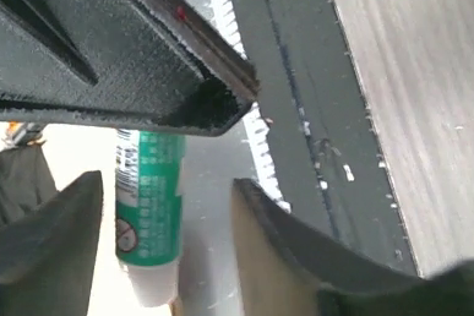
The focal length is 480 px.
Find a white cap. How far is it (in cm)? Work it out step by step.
Position in the image: (154, 284)
Edge pixels: (133, 285), (177, 282)
Size in pixels = sqrt((177 - 133)^2 + (285 - 282)^2) = 44 px
True size ≈ 1.2 cm
Distance = focal length * true size / size in pixels = 480 * 1.2 / 44 = 13.1 cm
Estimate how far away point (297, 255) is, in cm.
8.4
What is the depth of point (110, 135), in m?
0.60
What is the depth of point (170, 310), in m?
0.53
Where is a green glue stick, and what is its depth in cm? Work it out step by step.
Position in the image: (150, 158)
Edge pixels: (116, 217), (180, 220)
Size in pixels = sqrt((180 - 116)^2 + (220 - 217)^2) = 64 px
True size ≈ 1.7 cm
Distance = focal length * true size / size in pixels = 480 * 1.7 / 64 = 12.8 cm
